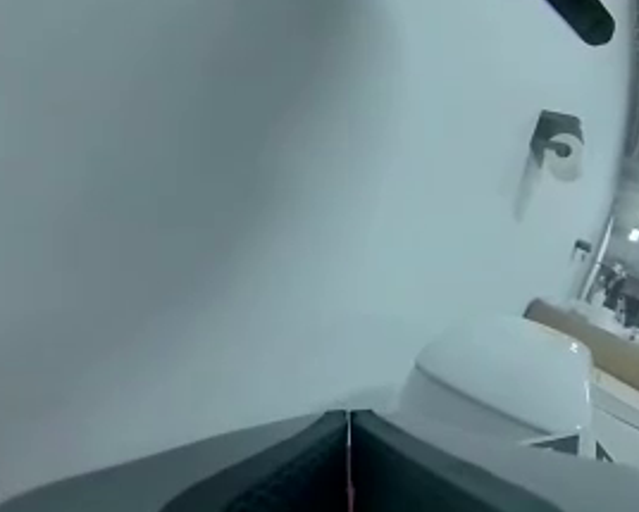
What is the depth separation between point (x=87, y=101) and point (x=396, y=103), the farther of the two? About 7.5 in.
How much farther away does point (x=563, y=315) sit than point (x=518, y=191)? About 21.8 in.
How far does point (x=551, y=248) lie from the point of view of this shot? About 55.4 in.
